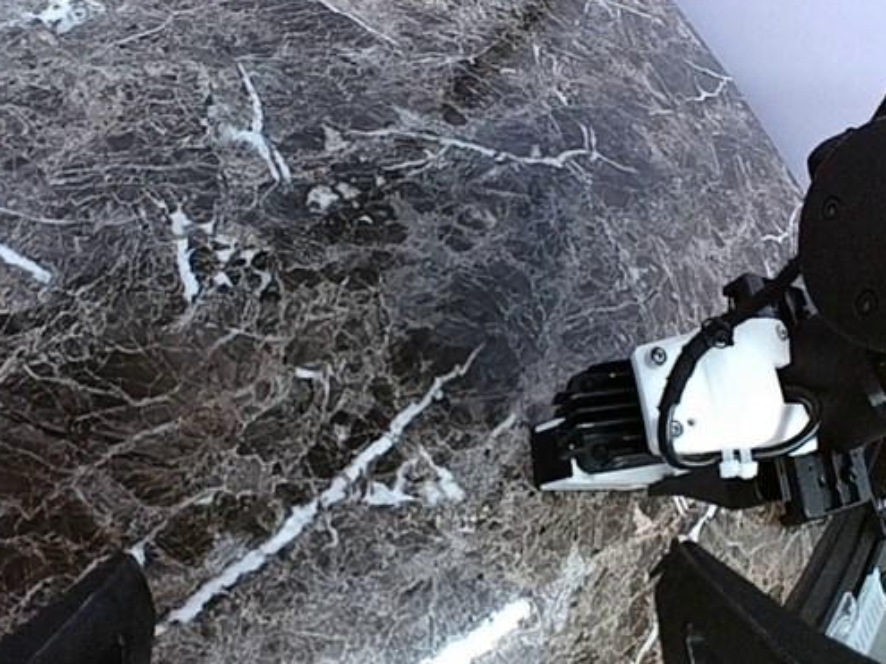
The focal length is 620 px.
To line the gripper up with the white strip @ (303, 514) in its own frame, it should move 3 cm left and 8 cm down.
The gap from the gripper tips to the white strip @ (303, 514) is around 12 cm.
